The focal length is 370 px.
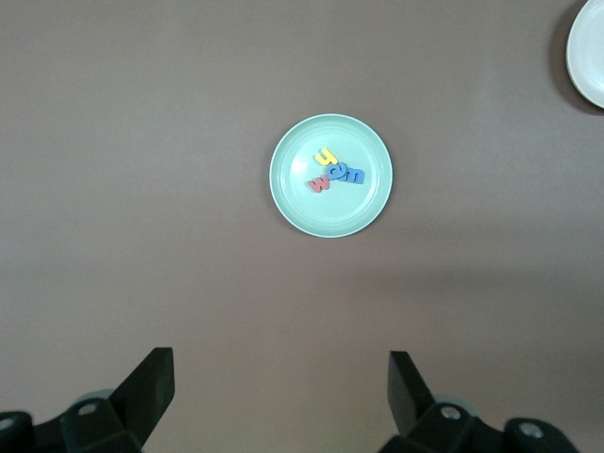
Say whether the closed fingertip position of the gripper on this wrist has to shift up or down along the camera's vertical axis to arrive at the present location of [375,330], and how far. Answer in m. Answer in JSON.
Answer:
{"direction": "down", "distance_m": 0.117}

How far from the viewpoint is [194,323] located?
66.2 cm

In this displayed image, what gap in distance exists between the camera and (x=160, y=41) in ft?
1.975

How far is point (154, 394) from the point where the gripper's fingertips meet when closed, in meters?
0.055

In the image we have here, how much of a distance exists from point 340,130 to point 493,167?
26.5 centimetres

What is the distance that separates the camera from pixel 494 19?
58.2 cm

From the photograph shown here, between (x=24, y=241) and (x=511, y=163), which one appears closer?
(x=511, y=163)

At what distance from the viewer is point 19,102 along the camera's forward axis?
621mm

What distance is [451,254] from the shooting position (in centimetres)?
63.2

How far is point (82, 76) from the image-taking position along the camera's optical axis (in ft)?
2.010

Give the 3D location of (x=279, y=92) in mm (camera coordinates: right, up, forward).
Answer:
(-42, 230, 606)

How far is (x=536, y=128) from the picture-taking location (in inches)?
23.63

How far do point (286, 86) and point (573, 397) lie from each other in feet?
2.466

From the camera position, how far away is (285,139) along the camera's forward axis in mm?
593

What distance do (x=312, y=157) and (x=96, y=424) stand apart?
1.779 ft

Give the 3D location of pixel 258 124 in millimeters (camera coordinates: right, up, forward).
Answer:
(-79, 179, 613)

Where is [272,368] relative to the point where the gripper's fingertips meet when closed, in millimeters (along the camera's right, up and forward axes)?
(-50, -191, 505)

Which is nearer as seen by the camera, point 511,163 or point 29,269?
point 511,163

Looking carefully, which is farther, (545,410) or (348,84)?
(545,410)

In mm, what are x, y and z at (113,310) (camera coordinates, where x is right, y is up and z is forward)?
(-349, -147, 664)

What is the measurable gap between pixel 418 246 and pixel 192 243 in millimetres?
393

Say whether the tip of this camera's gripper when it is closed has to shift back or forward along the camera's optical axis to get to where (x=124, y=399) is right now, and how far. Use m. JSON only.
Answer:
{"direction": "back", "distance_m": 0.050}

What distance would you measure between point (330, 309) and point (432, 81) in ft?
1.380

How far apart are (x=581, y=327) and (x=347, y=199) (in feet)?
1.556

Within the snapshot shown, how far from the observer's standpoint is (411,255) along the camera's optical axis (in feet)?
2.080
